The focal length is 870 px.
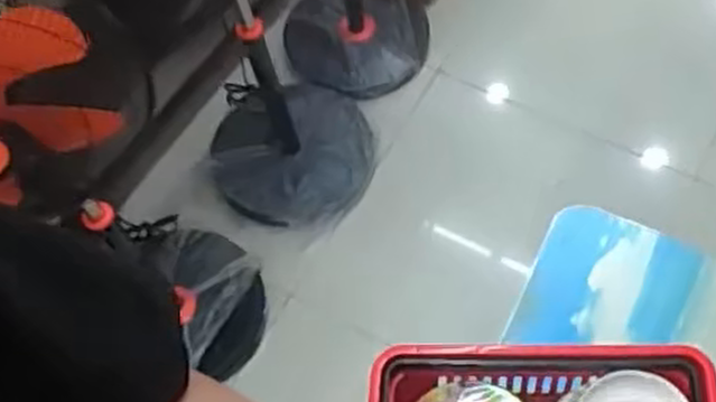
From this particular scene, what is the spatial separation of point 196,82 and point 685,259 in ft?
3.096

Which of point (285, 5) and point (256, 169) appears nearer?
point (256, 169)

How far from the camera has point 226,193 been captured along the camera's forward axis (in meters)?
1.667

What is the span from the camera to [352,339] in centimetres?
160.8

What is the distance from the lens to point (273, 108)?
5.437ft

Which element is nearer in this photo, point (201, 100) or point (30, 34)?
point (30, 34)

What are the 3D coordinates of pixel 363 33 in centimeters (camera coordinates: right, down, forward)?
(1.3, -35.0, 181.3)

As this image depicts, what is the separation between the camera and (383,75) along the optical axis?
1782 mm

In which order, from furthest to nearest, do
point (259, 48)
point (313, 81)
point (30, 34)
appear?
1. point (313, 81)
2. point (259, 48)
3. point (30, 34)

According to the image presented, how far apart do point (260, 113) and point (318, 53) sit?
0.201 metres

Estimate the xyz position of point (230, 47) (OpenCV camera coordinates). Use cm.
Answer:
(-22.3, -27.2, 156.9)

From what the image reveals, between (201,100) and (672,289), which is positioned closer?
(672,289)

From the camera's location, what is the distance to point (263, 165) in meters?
1.662

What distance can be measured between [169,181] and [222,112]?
0.166m

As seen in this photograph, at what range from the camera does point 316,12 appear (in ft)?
6.154

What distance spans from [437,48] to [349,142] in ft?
0.924

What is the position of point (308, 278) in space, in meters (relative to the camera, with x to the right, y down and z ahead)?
(-0.090, 0.145, 1.659)

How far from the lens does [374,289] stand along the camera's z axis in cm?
164.3

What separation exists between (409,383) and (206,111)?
962 millimetres

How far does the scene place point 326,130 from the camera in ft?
5.695

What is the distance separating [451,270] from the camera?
1657mm

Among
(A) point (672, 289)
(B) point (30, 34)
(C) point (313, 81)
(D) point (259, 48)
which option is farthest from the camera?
(C) point (313, 81)

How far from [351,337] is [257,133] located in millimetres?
421
